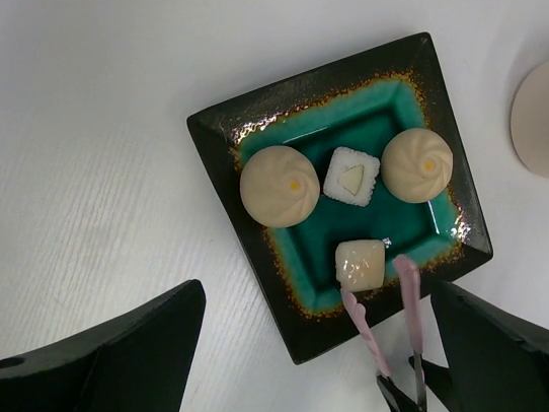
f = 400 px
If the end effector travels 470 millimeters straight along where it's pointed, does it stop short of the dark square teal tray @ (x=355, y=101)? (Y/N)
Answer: N.
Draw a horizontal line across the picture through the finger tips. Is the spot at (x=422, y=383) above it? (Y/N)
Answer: N.
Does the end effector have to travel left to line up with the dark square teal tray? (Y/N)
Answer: N.
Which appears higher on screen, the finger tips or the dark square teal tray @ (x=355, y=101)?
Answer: The dark square teal tray @ (x=355, y=101).
